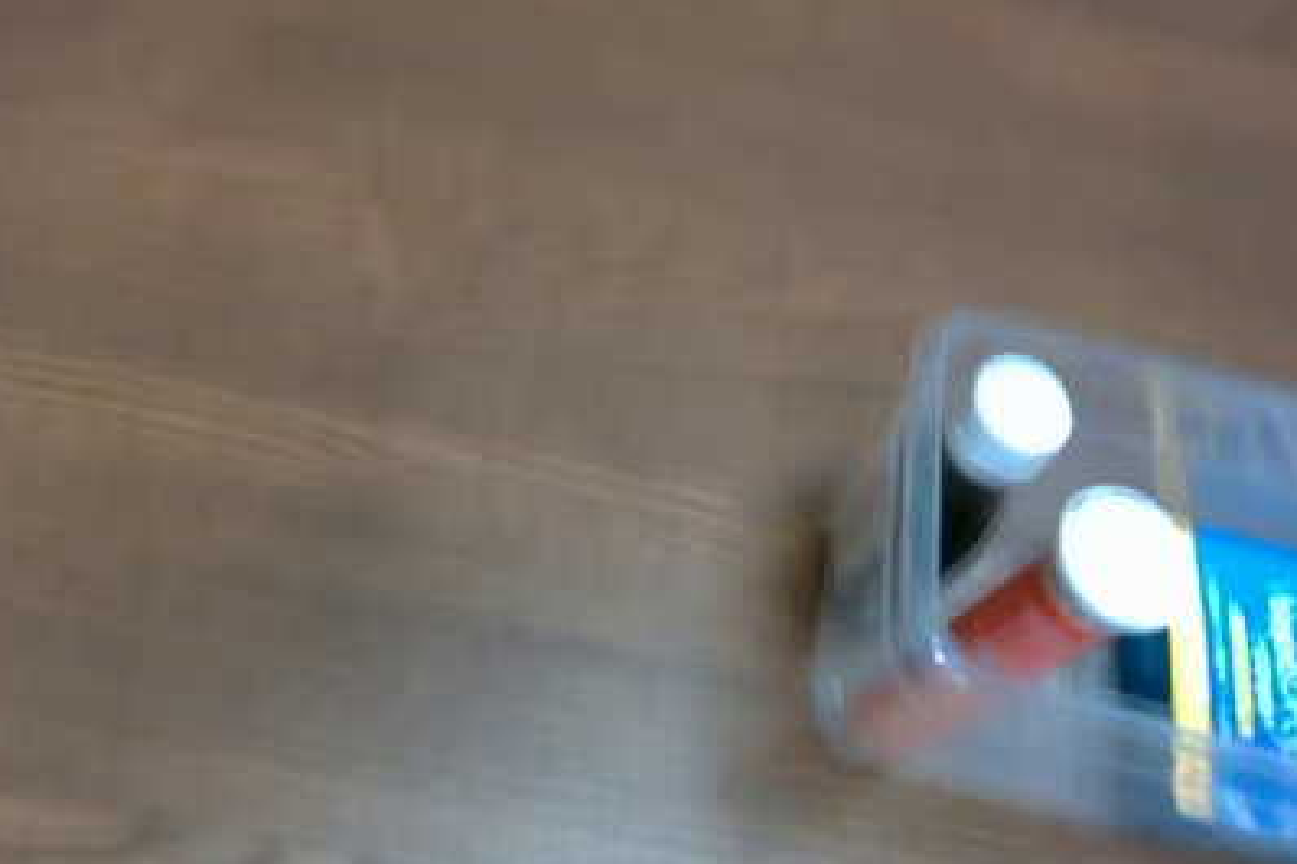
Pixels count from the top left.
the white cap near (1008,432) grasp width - 0.028 meters.
